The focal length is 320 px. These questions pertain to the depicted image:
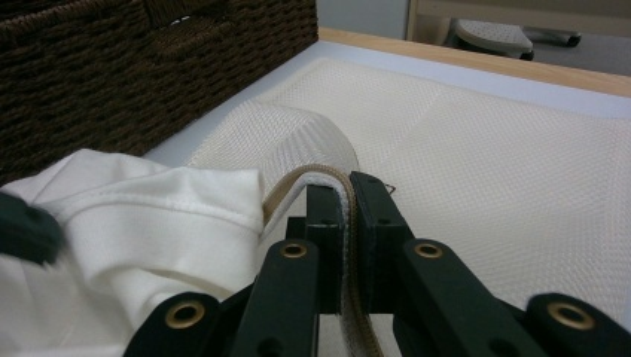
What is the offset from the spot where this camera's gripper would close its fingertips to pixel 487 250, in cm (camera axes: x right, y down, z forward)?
(8.9, 3.5, 7.0)

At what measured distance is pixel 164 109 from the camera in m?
0.283

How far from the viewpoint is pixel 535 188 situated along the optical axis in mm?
213

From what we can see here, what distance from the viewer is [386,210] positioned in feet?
0.276

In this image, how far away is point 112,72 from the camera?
0.238 meters

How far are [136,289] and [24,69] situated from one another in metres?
0.196

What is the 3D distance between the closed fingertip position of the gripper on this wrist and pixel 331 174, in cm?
1.0

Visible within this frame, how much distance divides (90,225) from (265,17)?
304 mm

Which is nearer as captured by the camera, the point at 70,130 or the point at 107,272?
the point at 107,272

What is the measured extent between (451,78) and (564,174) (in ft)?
0.503

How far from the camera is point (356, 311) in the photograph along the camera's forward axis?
86 millimetres

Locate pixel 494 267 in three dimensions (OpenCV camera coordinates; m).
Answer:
(0.098, 0.048, 0.174)

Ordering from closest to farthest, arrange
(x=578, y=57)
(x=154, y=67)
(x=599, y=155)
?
(x=599, y=155) < (x=154, y=67) < (x=578, y=57)

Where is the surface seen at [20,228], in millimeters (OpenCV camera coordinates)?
(-80, 14, 87)

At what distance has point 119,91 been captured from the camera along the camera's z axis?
0.811 ft

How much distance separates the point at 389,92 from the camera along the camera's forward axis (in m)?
0.316

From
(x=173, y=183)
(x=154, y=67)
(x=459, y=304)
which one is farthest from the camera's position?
(x=154, y=67)

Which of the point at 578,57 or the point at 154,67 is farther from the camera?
the point at 578,57

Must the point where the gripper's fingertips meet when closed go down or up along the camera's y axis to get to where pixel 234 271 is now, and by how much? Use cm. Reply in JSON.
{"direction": "down", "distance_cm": 2.2}

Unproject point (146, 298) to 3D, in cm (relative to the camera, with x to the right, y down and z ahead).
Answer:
(-4.7, 3.4, 9.0)

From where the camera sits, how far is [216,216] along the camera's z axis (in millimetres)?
113

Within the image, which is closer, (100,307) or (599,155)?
(100,307)

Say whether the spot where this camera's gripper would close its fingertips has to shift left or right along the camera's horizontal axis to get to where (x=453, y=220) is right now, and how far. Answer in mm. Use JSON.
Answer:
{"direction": "right", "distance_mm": 77}

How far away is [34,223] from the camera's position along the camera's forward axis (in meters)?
0.091

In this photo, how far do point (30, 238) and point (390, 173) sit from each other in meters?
0.199

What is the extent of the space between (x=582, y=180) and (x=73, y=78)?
1.153ft
